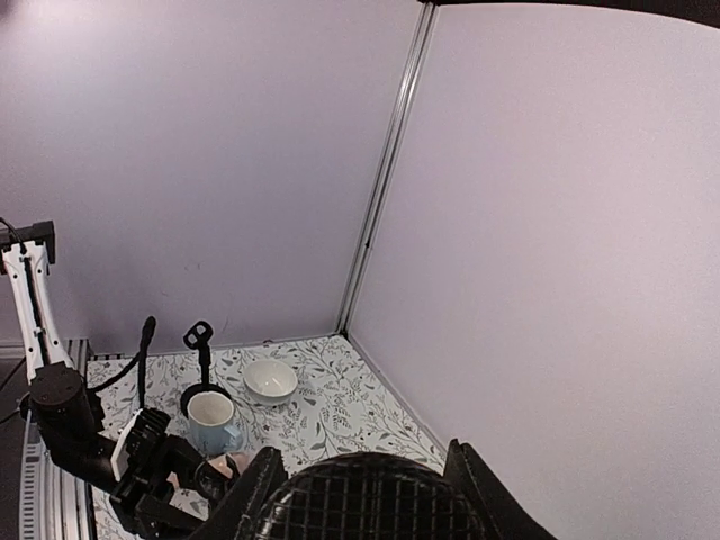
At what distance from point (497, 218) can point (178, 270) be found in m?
0.707

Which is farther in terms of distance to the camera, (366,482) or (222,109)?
(222,109)

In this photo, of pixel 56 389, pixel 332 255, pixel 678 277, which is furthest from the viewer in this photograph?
pixel 332 255

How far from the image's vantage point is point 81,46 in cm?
50.2

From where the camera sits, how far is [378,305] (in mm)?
1017

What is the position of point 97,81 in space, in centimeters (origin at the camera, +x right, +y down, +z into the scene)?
(-50.4, -35.5, 55.2)

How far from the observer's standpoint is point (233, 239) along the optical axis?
0.867 metres

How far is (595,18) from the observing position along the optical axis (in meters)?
0.472

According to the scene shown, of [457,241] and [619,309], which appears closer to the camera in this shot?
[619,309]

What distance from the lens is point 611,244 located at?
506 mm

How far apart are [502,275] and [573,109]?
1.078 ft

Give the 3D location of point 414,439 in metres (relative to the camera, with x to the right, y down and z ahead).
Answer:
(0.119, 0.385, 0.799)

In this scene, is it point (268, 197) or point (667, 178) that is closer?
point (667, 178)

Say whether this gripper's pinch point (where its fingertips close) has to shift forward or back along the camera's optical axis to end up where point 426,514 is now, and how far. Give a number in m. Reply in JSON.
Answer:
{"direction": "back", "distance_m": 0.029}

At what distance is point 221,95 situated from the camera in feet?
2.281

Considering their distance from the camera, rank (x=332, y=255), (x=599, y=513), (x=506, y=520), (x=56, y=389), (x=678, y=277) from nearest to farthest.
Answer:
(x=506, y=520) → (x=56, y=389) → (x=678, y=277) → (x=599, y=513) → (x=332, y=255)

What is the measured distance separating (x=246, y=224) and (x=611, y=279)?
0.756 meters

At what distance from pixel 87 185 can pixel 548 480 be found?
1065mm

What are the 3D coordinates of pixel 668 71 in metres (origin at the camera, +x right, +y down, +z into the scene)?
(0.455, -0.291, 0.389)

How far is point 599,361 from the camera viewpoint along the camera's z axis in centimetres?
51.8

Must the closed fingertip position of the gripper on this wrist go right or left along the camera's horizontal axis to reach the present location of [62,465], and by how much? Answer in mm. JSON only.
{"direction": "left", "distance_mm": 306}

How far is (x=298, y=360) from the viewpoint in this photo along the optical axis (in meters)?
0.956

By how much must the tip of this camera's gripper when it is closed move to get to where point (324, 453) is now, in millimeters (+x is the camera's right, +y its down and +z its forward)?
(-76, 322, 614)

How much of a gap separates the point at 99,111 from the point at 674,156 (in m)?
0.984

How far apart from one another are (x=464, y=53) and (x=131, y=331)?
40.20 inches

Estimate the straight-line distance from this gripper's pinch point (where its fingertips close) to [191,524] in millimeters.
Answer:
285

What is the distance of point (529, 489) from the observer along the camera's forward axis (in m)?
0.603
